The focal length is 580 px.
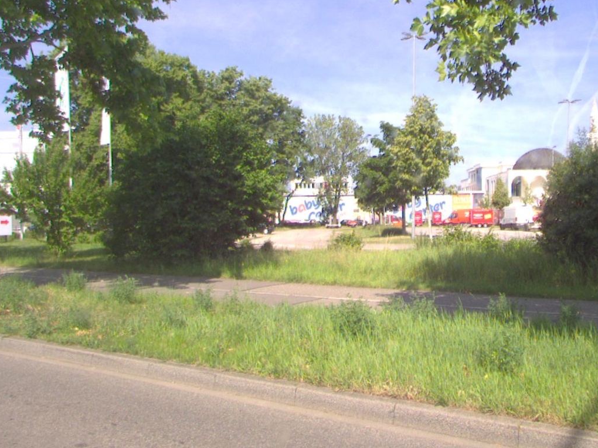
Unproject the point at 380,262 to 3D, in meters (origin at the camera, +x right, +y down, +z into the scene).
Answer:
(2.25, 1.01, 15.62)

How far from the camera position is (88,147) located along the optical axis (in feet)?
201

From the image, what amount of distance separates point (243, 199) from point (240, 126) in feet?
7.68

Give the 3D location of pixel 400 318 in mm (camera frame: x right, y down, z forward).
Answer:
(1282, 1149, 7118)

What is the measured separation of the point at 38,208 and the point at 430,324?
883 inches

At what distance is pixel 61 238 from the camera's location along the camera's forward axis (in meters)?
26.4

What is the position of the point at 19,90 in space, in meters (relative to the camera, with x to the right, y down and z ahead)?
(-7.20, -3.33, 16.01)

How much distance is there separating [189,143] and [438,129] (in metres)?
10.2

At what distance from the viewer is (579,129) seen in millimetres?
13214

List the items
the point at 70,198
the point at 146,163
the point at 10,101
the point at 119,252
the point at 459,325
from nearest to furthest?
the point at 459,325, the point at 10,101, the point at 146,163, the point at 119,252, the point at 70,198

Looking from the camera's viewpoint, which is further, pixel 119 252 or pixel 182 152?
pixel 119 252

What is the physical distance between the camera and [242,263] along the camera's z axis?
17.7 meters

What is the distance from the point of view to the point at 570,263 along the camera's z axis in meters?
12.4

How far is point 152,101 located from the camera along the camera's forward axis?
15.7 metres

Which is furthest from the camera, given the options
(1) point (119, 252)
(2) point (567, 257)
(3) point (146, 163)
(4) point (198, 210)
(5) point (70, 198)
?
(5) point (70, 198)

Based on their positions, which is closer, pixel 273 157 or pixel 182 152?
pixel 182 152

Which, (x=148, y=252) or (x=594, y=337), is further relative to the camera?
(x=148, y=252)

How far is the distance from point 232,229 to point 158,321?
11.4 m

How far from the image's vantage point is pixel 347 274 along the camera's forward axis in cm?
1530

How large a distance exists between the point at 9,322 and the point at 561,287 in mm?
10285

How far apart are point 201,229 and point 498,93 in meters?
13.6

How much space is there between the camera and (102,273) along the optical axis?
1943 centimetres

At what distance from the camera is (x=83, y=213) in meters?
25.6
